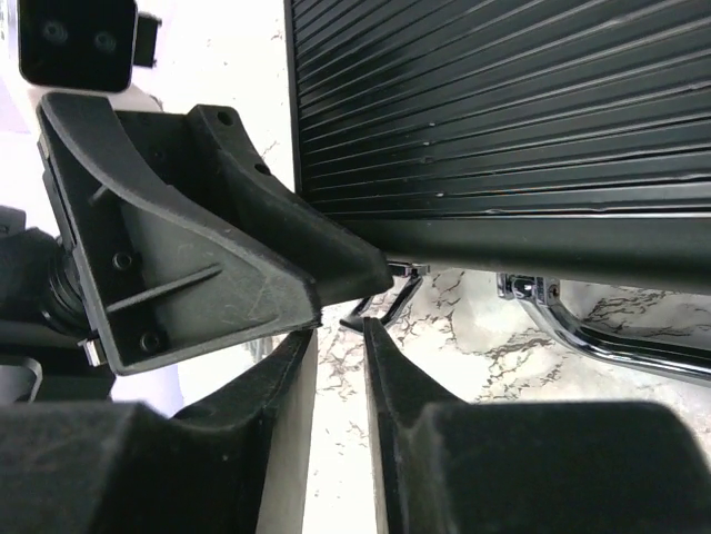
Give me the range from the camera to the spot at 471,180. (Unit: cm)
11.2 cm

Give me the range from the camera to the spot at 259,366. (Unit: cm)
9.9 cm

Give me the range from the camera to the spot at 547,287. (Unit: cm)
13.4 cm

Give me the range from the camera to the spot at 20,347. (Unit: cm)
21.8 cm

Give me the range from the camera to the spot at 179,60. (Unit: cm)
55.5 cm

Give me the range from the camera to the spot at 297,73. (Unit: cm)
17.9 cm

